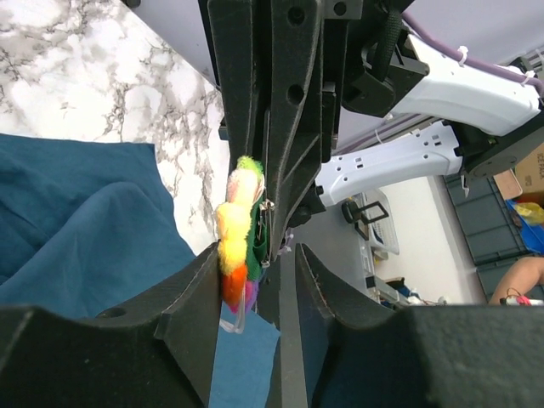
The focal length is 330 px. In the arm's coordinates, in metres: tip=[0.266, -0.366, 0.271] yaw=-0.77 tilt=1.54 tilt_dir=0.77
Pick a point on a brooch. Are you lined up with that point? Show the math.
Brooch: at (234, 229)
Going straight down, the gripper lands at: (254, 252)
Error right in the image ≈ -0.023 m
Error up in the image ≈ -0.005 m (measured parallel to the ground, though from here the point appears above the landing spot)
Image right, in the arm's axes = (cos(yaw), sin(yaw)) = (cos(-0.77), sin(-0.77)) = (0.718, -0.696)
Image up, in the arm's axes = (-sin(yaw), cos(yaw)) = (0.696, 0.718)
Move = error right · image right + error up · image up = -0.023 · (0.718, -0.696) + (-0.005) · (0.696, 0.718) = (-0.020, 0.012) m
Target = tip + move = (0.266, -0.366) + (-0.020, 0.012) = (0.246, -0.354) m
Distance to move = √((-0.020)² + 0.012²) = 0.023 m
Lined up (within 0.02 m)? 0.023 ≥ 0.02, so no
